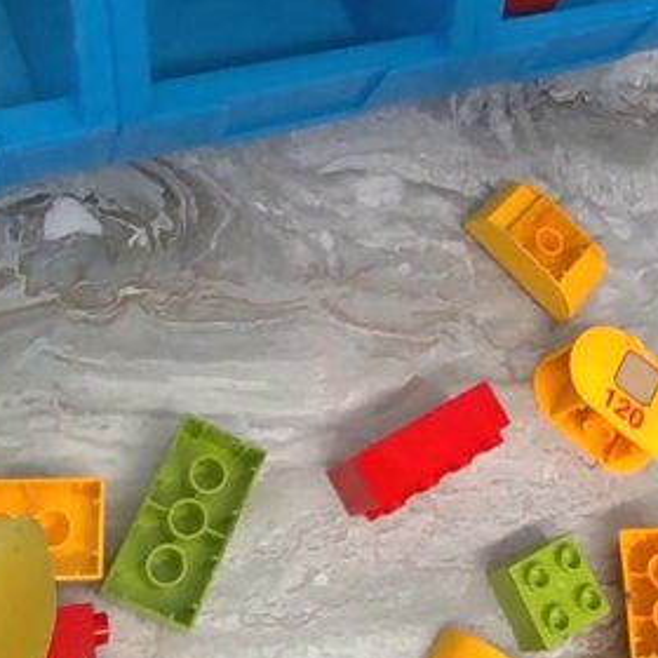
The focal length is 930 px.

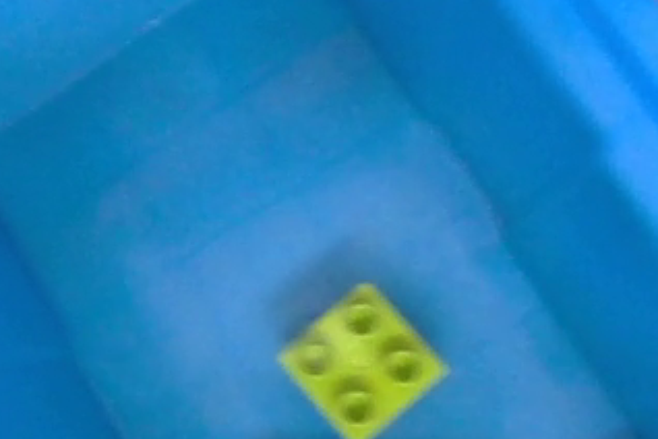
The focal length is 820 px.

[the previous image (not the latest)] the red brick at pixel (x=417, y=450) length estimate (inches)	3
